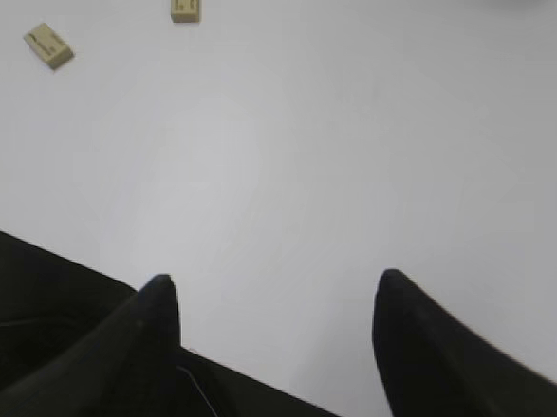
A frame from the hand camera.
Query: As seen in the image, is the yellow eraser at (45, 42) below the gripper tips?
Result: no
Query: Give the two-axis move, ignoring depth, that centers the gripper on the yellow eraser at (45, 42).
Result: left 17.4 cm, up 4.1 cm
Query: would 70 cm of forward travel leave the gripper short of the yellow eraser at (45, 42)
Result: no
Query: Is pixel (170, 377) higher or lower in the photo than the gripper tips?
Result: lower
